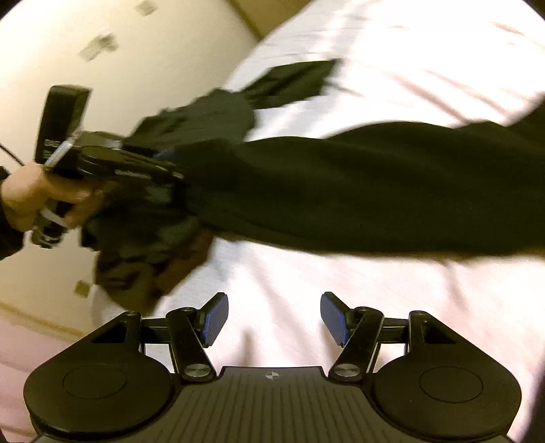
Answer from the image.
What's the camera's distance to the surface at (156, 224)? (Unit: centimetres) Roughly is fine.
Approximately 26 cm

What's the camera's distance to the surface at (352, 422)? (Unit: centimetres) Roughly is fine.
Approximately 4 cm

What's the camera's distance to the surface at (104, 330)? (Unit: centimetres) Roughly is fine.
Approximately 7 cm

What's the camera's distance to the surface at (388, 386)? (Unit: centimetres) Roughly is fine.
Approximately 5 cm

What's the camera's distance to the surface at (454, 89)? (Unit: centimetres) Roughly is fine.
Approximately 19 cm

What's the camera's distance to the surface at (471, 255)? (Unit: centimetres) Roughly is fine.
Approximately 14 cm

